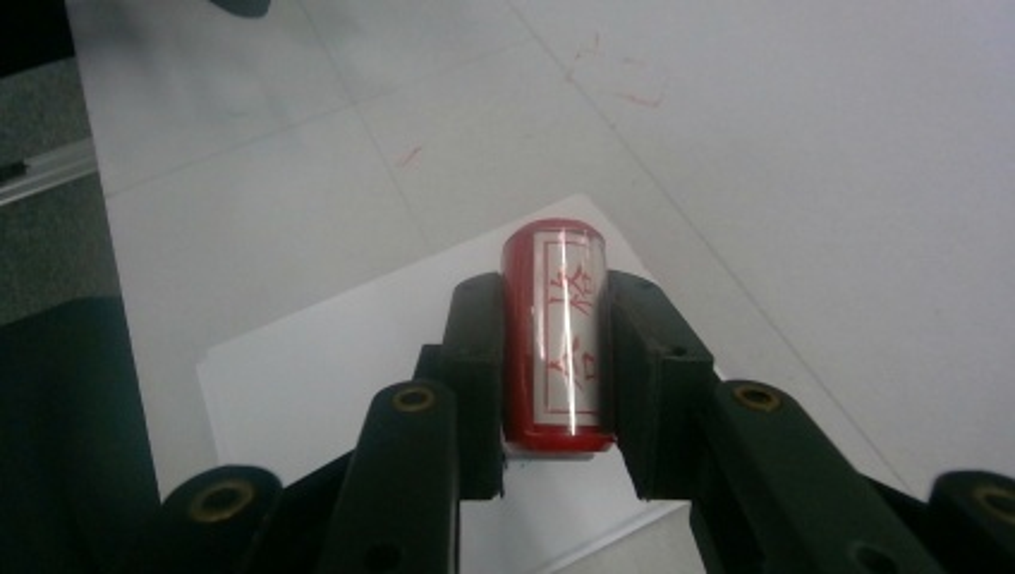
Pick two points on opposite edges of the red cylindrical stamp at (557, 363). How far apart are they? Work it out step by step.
True size ≈ 4.3 cm
Edge pixels: (555, 220), (559, 452)
Size in the image = √((559 - 555)² + (452 - 220)²) = 232 px
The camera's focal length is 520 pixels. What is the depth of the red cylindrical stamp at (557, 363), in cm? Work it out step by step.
Depth = focal length × true size / size in the image = 520 × 4.3 / 232 = 9.6 cm
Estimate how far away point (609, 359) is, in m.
0.093
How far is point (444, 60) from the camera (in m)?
0.239
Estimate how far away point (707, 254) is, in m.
0.190
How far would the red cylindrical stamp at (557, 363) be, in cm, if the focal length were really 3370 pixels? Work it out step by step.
Depth = focal length × true size / size in the image = 3370 × 4.3 / 232 = 62.5 cm
